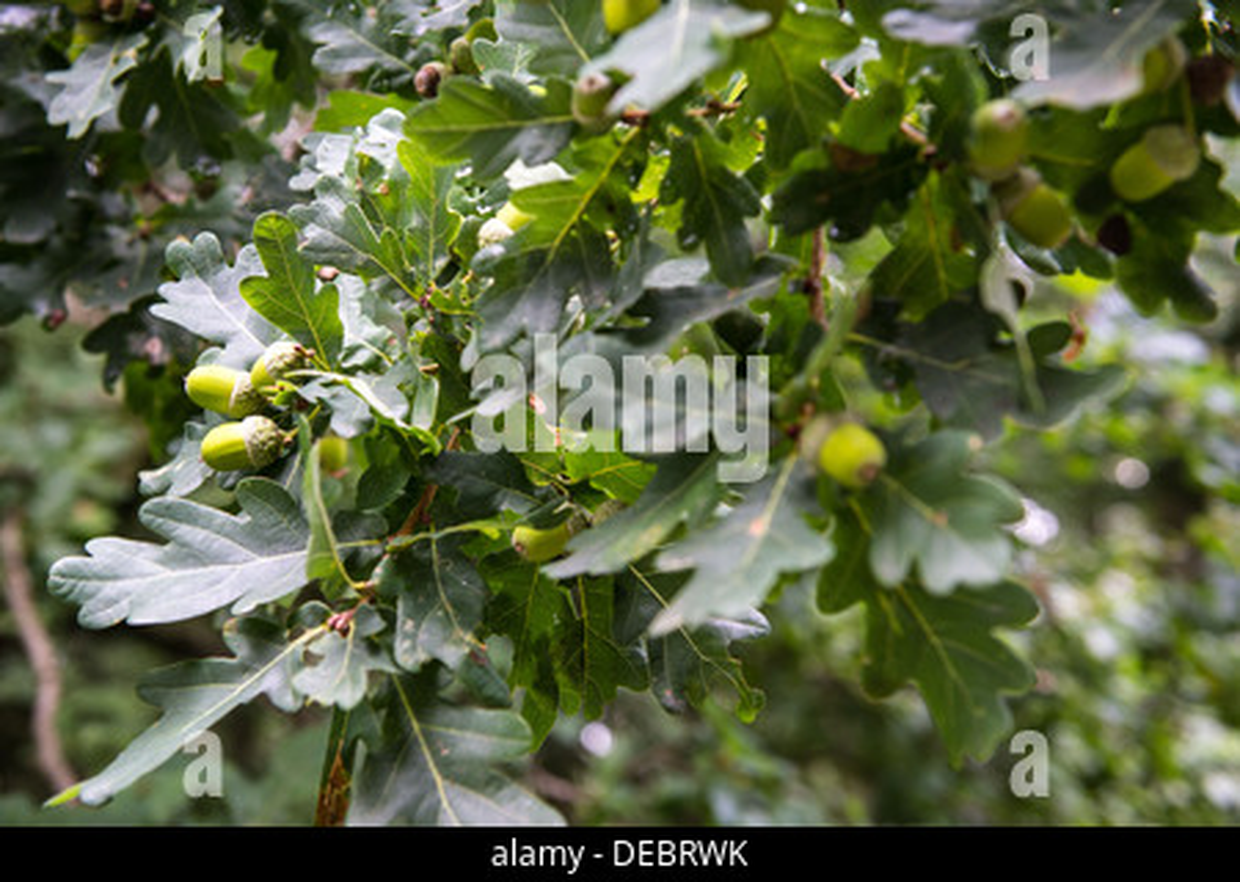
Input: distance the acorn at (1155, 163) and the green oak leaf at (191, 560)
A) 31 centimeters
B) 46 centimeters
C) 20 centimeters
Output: A
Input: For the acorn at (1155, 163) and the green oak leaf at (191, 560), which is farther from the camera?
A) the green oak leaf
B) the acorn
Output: A
